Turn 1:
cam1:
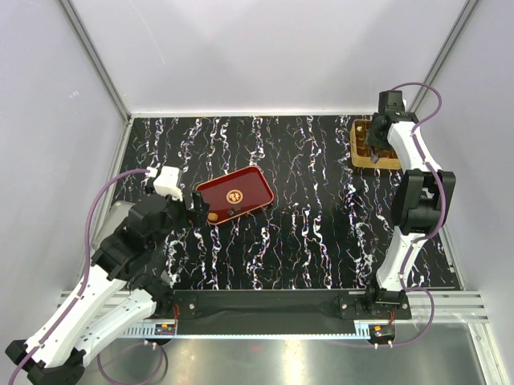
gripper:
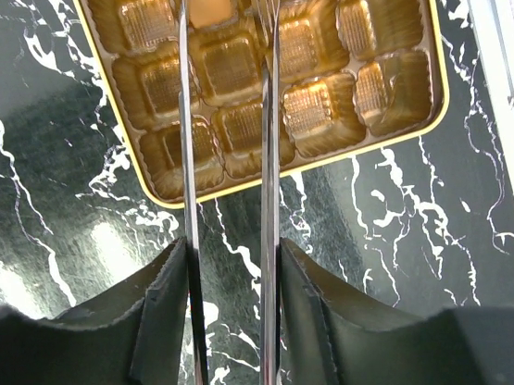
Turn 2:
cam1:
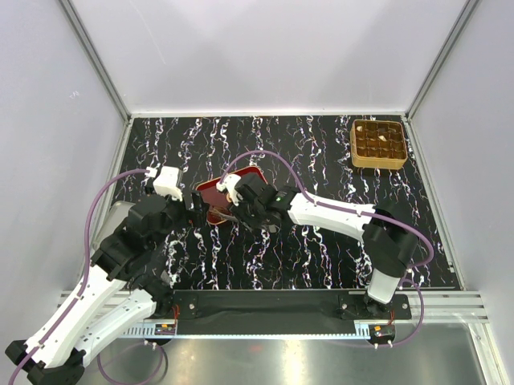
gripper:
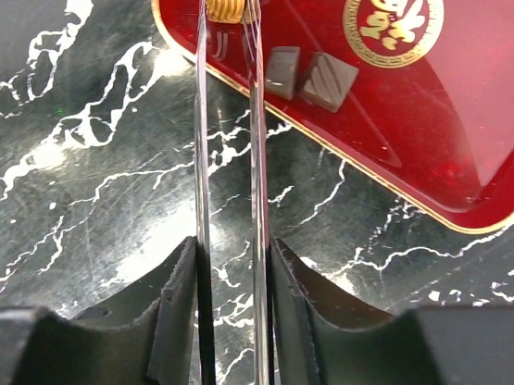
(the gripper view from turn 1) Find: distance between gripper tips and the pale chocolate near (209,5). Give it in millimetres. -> 155 millimetres
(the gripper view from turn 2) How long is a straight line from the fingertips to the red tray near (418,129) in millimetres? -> 142 millimetres
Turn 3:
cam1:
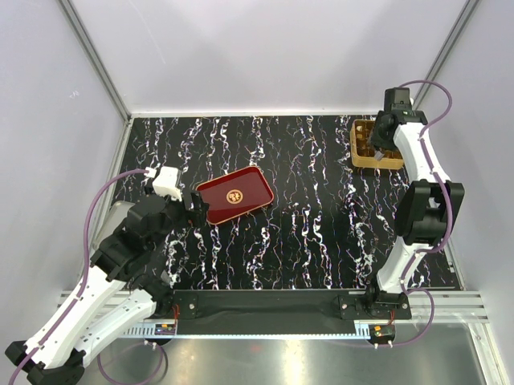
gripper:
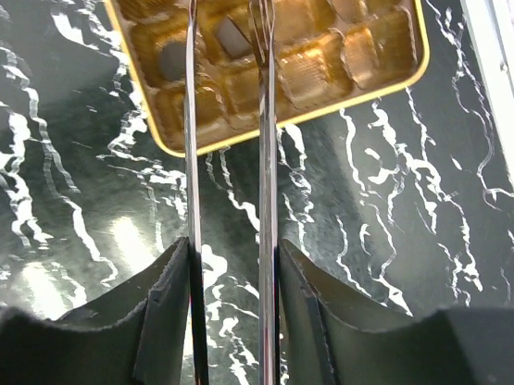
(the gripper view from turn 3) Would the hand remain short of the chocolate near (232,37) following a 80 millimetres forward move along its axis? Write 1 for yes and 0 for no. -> 1
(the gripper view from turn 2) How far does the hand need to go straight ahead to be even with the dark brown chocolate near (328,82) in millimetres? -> 93 millimetres
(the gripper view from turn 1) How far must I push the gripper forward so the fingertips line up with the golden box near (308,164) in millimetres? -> 69 millimetres
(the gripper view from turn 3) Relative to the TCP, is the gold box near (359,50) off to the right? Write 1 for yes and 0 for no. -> 1
